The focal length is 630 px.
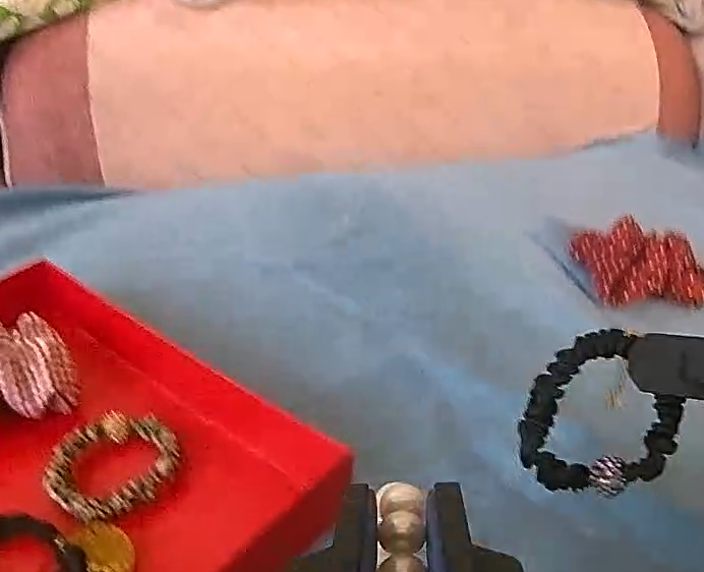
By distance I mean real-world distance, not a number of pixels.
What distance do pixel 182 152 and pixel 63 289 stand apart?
25.1cm

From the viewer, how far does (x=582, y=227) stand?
1.560 feet

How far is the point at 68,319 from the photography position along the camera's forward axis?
0.343 metres

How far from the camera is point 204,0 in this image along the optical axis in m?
0.527

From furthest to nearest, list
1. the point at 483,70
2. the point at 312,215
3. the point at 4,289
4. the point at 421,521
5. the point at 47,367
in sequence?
the point at 483,70, the point at 312,215, the point at 4,289, the point at 47,367, the point at 421,521

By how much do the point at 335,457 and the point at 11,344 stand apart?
17.3 cm

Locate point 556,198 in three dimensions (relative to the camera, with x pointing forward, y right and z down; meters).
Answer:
(0.524, 0.177, -0.078)

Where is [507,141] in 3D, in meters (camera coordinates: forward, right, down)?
(0.641, 0.162, -0.155)

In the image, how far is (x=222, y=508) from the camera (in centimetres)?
24.0

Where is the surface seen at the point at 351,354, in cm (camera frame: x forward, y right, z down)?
(33.2, 0.0, 3.6)

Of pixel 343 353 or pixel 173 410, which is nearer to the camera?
pixel 173 410

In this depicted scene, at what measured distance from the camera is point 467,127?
62.4 centimetres

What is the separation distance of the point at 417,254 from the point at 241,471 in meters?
0.216

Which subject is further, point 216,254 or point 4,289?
point 216,254

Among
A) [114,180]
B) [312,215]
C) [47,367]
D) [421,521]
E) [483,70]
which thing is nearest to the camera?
[421,521]

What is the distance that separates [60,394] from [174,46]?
371 mm

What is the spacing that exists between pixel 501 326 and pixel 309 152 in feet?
0.996

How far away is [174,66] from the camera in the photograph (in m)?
0.530

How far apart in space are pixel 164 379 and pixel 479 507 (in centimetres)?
16.1

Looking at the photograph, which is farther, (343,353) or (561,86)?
(561,86)

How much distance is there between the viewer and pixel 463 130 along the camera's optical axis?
0.623 m

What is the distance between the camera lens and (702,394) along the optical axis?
158 mm

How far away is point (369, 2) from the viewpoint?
573mm
